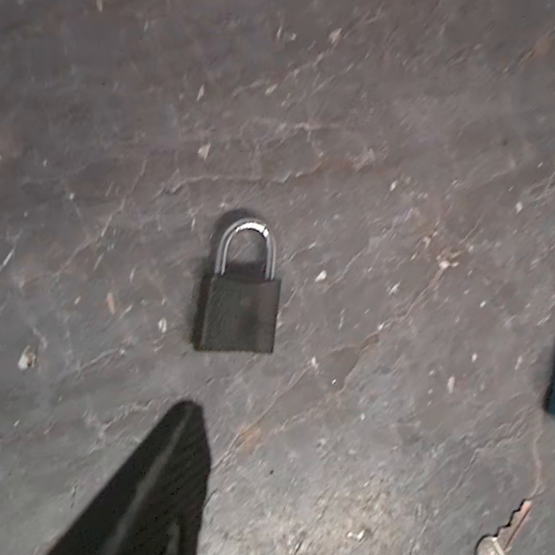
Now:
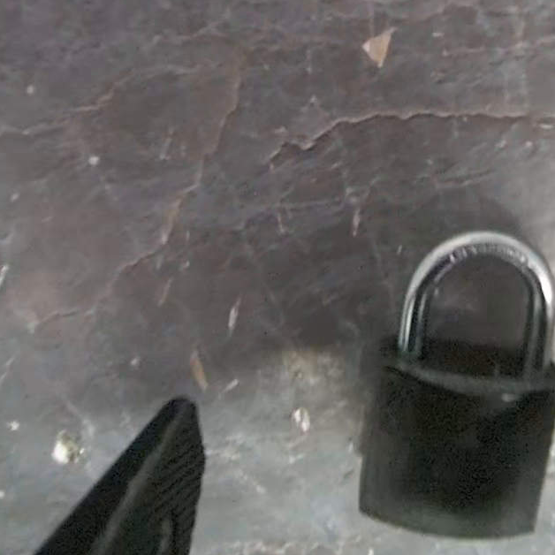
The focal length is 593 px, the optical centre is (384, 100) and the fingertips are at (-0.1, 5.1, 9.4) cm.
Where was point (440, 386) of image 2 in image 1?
[232, 280]
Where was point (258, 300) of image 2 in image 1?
[146, 264]
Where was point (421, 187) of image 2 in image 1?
[220, 209]
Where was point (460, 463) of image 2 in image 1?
[240, 313]
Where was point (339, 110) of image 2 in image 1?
[187, 175]
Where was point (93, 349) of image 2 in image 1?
[54, 295]
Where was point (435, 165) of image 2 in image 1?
[226, 199]
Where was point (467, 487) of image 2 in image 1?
[243, 324]
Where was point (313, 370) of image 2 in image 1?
[169, 298]
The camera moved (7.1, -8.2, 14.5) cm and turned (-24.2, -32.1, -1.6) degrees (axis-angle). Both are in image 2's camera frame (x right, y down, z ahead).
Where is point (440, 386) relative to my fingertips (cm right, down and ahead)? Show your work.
In image 1: (232, 280)
Lens distortion: small
With the camera's turn undone = (232, 280) rotated by (24.2, 32.1, 1.6) degrees = (577, 19)
Shift in y = 19 - 386 = -367 px
Pixels from centre = 19 - 100 = -81 px
Depth = (focal length × move down - pixels from centre × move ahead) / shift = (593 × (-8.2) - (-81) × 14.5) / (-367) = (-4862.6 - (-1174.5)) / (-367) = -3688.1 / (-367) = 10.0 cm
Right of the camera ≈ 1.0 cm
Down from the camera ≈ 4.6 cm
From the fingertips = (right, down, depth) - fingertips = (1.0, 4.6, 10.0) - (-0.1, 5.1, 9.4) = (1.1, -0.5, 0.6) cm
Between the fingers? maybe
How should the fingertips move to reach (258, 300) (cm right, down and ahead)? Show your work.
In image 1: (146, 264)
Lens distortion: small
With the camera's turn undone = (146, 264) rotated by (24.2, 32.1, 1.6) degrees = (497, -1)
Shift in y = -1 - 300 = -301 px
Pixels from centre = -1 - 100 = -101 px
Depth = (focal length × move down - pixels from centre × move ahead) / shift = (593 × (-8.2) - (-101) × 14.5) / (-301) = (-4862.6 - (-1464.5)) / (-301) = -3398.1 / (-301) = 11.3 cm
Right of the camera ≈ -2.4 cm
Down from the camera ≈ 3.6 cm
From the fingertips = (right, down, depth) - fingertips = (-2.4, 3.6, 11.3) - (-0.1, 5.1, 9.4) = (-2.3, -1.5, 1.9) cm
Between the fingers? no
